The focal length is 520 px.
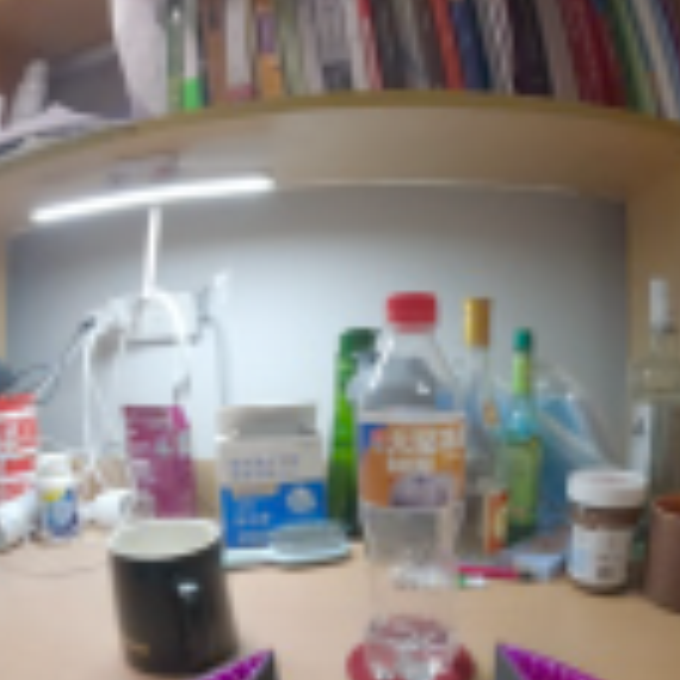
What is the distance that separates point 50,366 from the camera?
2.712 feet

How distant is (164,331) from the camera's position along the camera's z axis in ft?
2.780

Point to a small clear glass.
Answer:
[414, 647]

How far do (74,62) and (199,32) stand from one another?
0.612 metres

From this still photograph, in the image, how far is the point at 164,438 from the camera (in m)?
0.653

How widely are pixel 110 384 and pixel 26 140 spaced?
1.716ft

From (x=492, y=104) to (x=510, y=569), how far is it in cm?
46.1

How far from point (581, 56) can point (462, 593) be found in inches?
23.28

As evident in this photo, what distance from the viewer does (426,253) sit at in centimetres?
82.4

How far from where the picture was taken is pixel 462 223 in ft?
2.687

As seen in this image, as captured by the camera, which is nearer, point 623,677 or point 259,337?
point 623,677

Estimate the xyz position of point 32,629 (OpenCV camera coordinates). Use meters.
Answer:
(-0.288, 0.237, 0.353)

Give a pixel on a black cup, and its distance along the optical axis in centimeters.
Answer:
(170, 593), 31.0 centimeters

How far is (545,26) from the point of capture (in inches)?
17.74

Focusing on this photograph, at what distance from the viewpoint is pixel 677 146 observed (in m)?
0.450

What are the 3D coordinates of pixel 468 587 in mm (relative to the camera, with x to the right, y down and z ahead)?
(123, 237, 454)

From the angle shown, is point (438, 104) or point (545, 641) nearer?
point (545, 641)

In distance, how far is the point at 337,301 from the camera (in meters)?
0.833

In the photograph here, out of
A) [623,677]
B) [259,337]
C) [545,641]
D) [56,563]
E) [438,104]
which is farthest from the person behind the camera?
[259,337]

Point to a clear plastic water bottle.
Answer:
(414,432)
